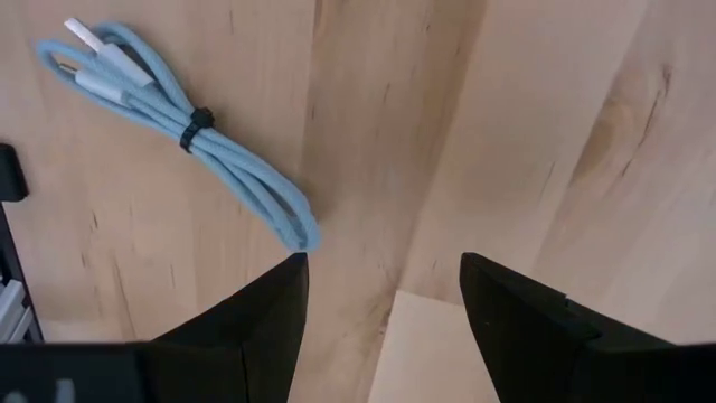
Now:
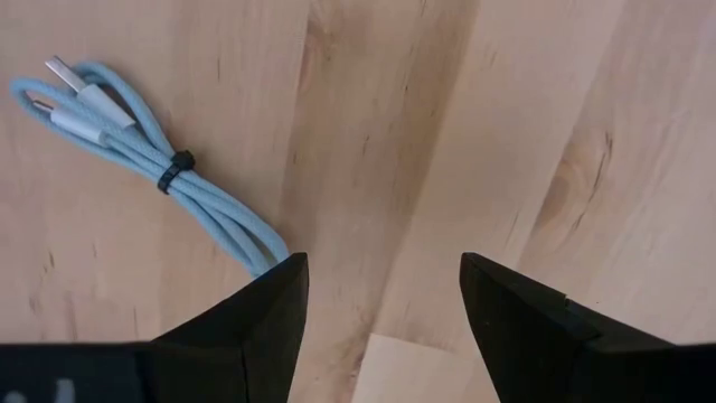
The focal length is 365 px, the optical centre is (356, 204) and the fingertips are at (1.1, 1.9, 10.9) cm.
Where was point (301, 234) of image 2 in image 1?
[323, 189]
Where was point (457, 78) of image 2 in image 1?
[484, 13]
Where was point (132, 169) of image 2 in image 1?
[155, 129]
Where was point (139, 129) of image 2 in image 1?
[158, 87]
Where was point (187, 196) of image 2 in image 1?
[209, 154]
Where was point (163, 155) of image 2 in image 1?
[183, 113]
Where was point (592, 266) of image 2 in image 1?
[640, 219]
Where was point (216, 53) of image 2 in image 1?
[228, 3]
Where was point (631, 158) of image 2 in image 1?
[693, 94]
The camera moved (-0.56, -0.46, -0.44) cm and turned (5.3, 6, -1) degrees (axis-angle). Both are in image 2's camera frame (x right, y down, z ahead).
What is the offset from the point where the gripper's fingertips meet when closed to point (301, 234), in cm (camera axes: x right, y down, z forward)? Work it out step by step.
Match in image 1: (323, 189)
Lens distortion: small
Without the rotation = (323, 189) rotated by (-5.3, -6, 1) degrees = (284, 222)
Shift in x = 284 − 301 = -17 px
Pixels from centre = 284 − 356 = -72 px
Depth = (focal length × move right − pixels from centre × move ahead) / shift = (365 × (-0.56) − (-72) × (-0.44)) / (-17) = (-204.4 − 31.68) / (-17) = -236.08 / (-17) = 13.9 cm
Right of the camera = (x − centre x) × depth / focal length = (301 − 356) × 13.9 / 365 = -2.1 cm
Down from the camera = (y − centre y) × depth / focal length = (234 − 204) × 13.9 / 365 = 1.1 cm
From the fingertips = (right, down, depth) − fingertips = (-2.1, 1.1, 13.9) − (1.1, 1.9, 10.9) = (-3.2, -0.8, 3.0) cm
Would the fingertips close on that exact spot? no
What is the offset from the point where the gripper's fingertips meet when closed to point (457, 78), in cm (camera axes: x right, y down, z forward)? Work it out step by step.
Match in image 1: (484, 13)
Lens distortion: small, but the parallax is too slight for a reliable depth
Estimated depth ≈ 11.7 cm
Right of the camera = (x − centre x) × depth / focal length = (457 − 356) × 11.7 / 365 = 3.2 cm
Down from the camera = (y − centre y) × depth / focal length = (78 − 204) × 11.7 / 365 = -4.0 cm
From the fingertips = (right, down, depth) − fingertips = (3.2, -4.0, 11.7) − (1.1, 1.9, 10.9) = (2.1, -5.9, 0.8) cm
Would the fingertips close on that exact spot? no
